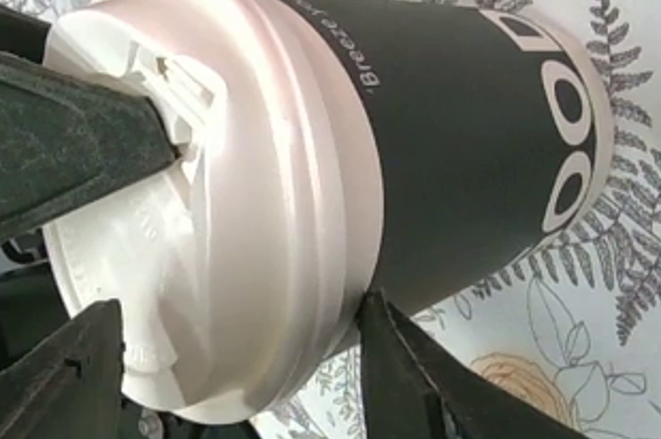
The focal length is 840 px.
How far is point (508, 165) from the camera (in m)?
0.169
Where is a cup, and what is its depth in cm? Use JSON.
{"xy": [397, 148], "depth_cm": 14.5}
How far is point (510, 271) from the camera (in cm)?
23.3
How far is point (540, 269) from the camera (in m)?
0.225
